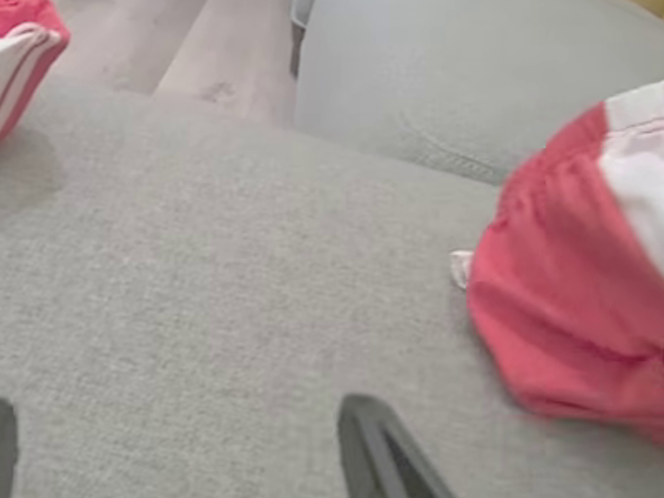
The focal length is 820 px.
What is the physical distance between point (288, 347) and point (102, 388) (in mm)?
66

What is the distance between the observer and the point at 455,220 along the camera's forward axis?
39.4 cm

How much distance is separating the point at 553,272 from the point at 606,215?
0.02 metres

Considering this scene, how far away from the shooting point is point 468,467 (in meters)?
0.24

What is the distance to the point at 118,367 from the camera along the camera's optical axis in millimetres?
229

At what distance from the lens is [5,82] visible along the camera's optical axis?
293 millimetres

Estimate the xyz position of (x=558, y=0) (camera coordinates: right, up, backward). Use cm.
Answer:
(28.3, 31.3, -115.9)

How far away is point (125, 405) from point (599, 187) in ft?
0.51

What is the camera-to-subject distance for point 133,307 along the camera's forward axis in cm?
25.5

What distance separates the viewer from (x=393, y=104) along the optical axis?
28.64 inches

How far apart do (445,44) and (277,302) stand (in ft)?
2.04

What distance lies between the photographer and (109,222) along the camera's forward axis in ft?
0.97

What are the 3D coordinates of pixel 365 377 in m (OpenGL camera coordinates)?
(0.010, -0.041, -0.260)

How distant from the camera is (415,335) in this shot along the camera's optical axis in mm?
289

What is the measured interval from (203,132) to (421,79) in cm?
39.3

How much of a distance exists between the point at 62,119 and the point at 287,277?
148 mm

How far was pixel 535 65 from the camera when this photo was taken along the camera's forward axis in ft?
2.70

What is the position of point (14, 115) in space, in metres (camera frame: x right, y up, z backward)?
(-0.126, 0.054, -0.318)
